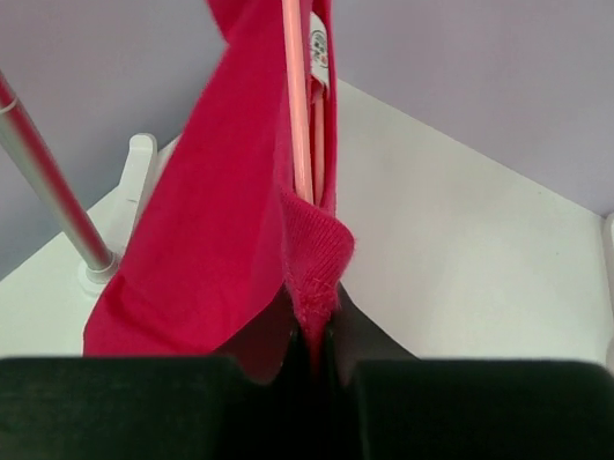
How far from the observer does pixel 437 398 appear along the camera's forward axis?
38 mm

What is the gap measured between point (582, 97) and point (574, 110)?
0.018 metres

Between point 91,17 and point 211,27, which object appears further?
point 211,27

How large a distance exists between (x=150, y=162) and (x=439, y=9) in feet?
1.234

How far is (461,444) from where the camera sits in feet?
0.110

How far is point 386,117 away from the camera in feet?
2.045

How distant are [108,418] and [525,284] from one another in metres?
0.530

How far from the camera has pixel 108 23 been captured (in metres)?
0.464

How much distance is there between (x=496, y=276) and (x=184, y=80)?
464 mm

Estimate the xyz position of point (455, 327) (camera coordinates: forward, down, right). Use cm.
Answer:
(46.5, 10.2, 15.4)

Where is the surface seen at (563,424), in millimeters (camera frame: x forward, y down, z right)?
(31, 14, 18)

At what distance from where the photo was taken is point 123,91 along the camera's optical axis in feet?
1.733

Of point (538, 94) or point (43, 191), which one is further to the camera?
point (538, 94)

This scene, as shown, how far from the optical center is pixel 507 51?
474 mm

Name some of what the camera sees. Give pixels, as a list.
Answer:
- white tag (319, 51)

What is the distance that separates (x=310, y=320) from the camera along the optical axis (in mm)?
103

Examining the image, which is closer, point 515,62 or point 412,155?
point 515,62

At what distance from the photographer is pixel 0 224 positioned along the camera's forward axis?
491 millimetres
